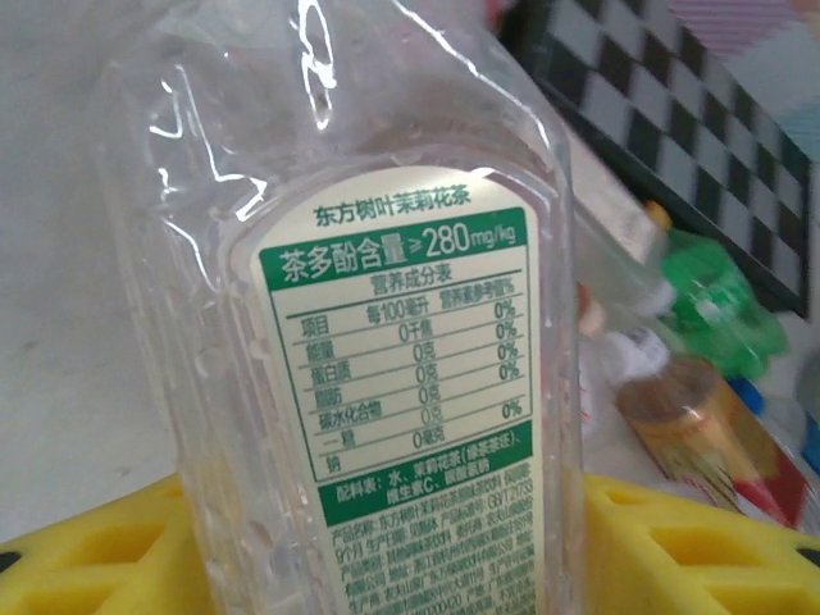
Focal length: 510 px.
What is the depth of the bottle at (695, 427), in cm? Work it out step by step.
Actual span ≈ 15.4 cm
Endpoints: (618, 333), (767, 516)
Span in pixels = √((767 - 618)² + (516 - 333)²) = 236 px
Depth = focal length × actual span / span in pixels = 510 × 15.4 / 236 = 33.3 cm
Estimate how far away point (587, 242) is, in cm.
29.6
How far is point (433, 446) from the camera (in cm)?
6.4
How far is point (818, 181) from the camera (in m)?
0.573
